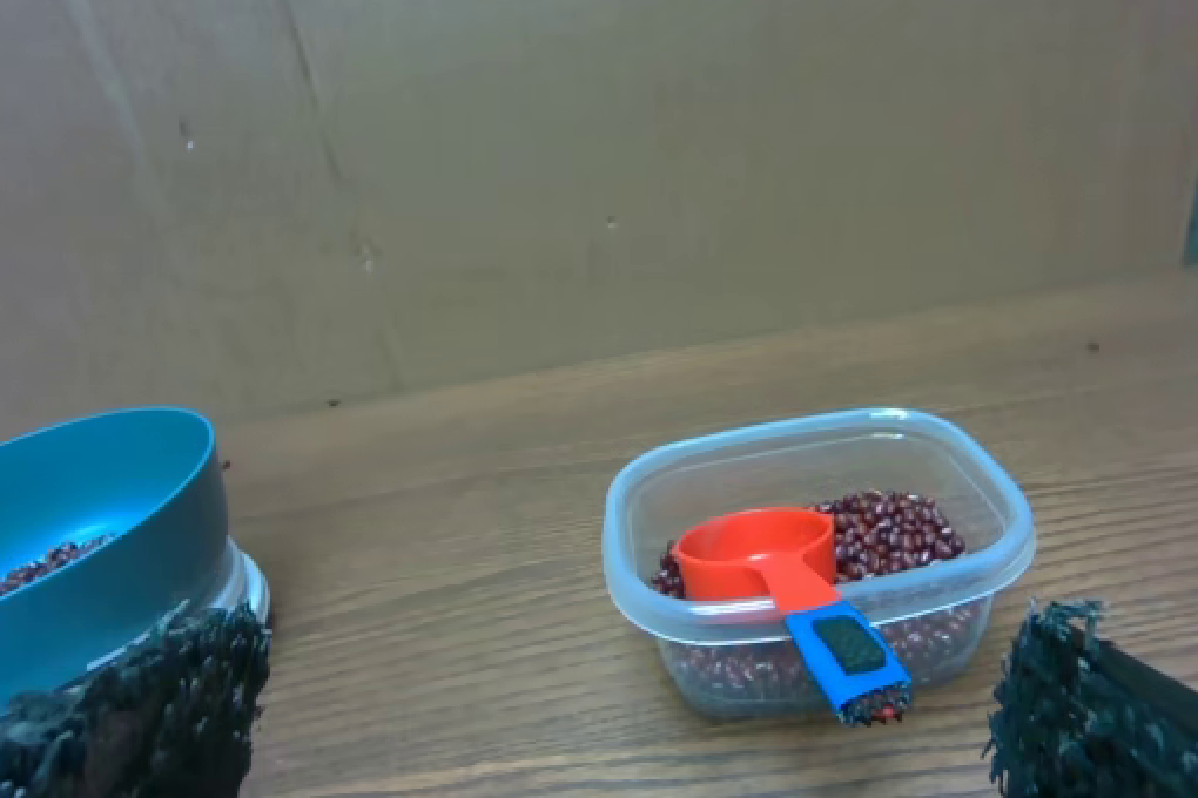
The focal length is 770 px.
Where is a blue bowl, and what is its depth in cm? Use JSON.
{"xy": [113, 472], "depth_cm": 41.0}
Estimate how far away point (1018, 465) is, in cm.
42.3
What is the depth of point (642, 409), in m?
0.55
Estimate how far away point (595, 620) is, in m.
0.36
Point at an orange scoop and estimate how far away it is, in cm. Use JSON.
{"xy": [738, 543], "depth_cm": 33.6}
